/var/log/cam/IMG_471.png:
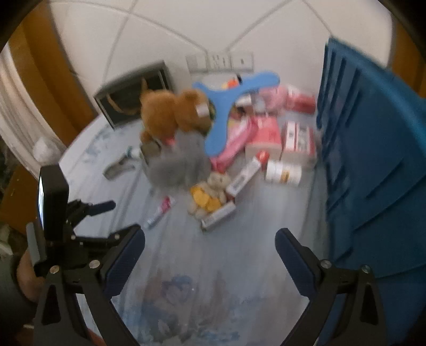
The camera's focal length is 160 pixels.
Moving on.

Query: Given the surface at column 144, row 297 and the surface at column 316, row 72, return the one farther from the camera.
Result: surface at column 316, row 72
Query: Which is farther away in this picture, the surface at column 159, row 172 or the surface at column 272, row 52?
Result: surface at column 272, row 52
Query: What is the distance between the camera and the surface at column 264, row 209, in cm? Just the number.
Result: 32.7
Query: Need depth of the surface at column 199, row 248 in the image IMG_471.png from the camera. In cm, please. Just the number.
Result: 29.6
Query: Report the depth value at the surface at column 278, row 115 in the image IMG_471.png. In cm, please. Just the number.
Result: 49.0
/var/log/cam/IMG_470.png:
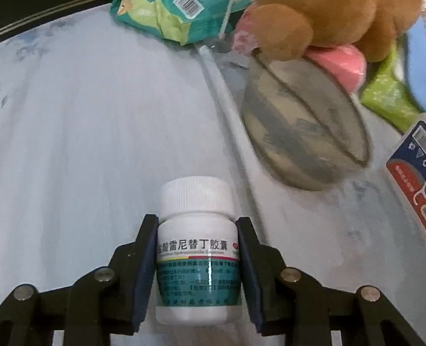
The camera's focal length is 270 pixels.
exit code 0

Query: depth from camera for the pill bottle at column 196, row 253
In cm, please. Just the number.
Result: 9.8
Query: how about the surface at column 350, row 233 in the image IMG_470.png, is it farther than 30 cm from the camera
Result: no
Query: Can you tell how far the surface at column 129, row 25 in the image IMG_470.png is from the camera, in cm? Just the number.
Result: 25.1
